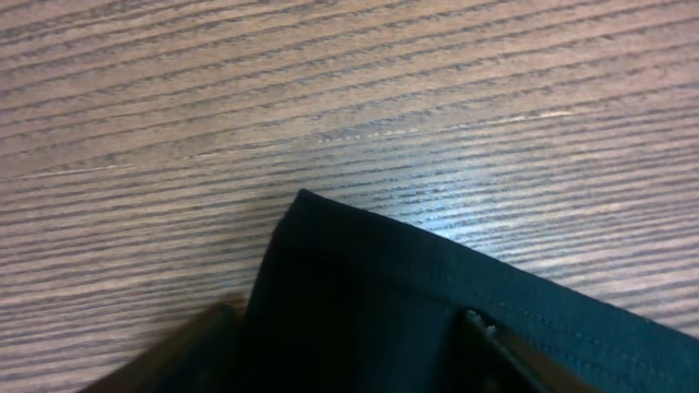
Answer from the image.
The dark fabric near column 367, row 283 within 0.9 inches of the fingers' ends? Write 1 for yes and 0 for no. 1
